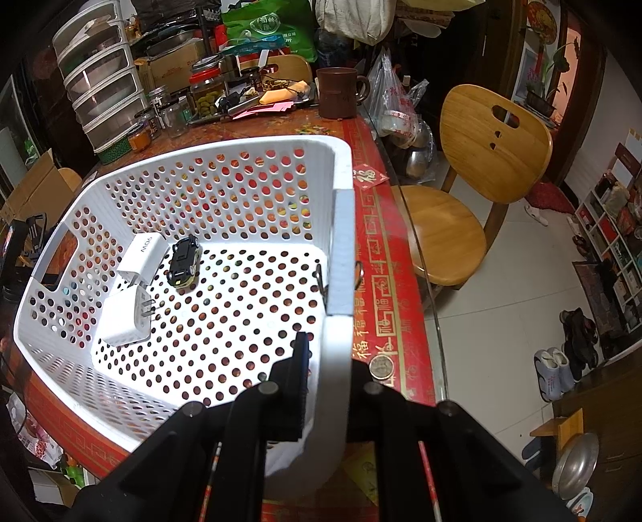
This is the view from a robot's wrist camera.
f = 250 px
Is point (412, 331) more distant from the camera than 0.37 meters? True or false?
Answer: False
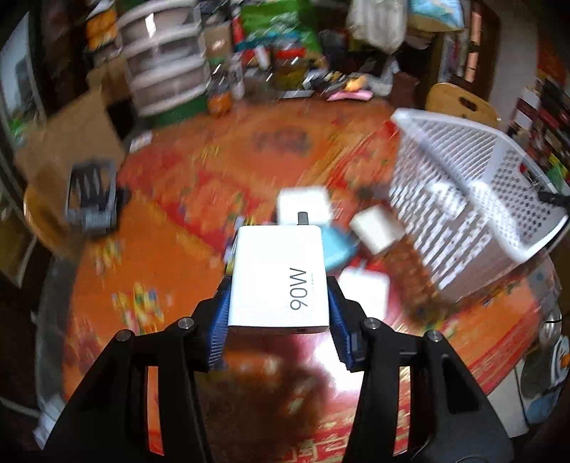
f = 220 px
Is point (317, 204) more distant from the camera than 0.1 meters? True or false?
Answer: True
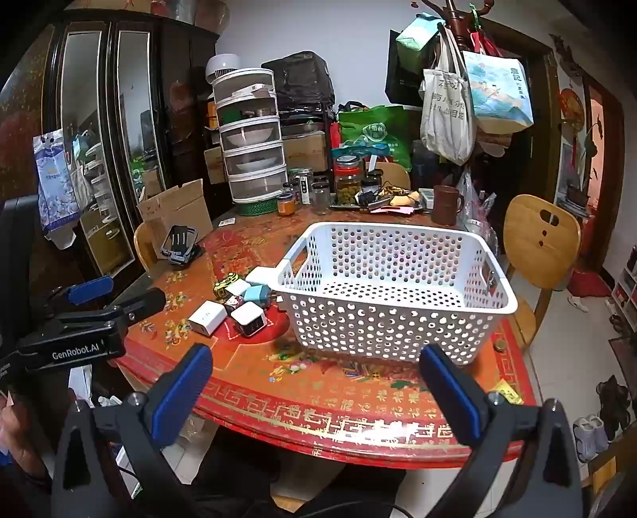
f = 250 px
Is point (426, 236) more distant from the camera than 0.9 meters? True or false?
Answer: False
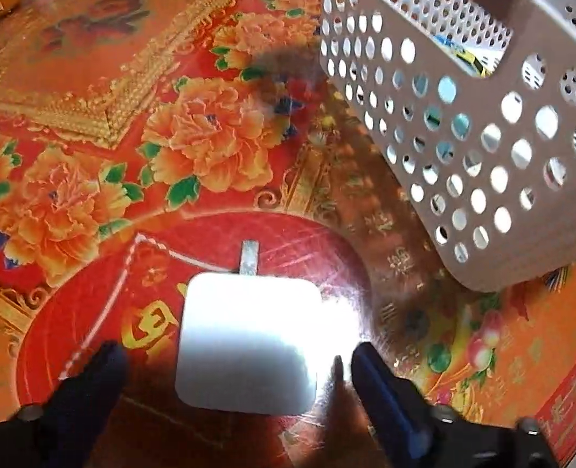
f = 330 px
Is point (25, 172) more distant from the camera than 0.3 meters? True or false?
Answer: False
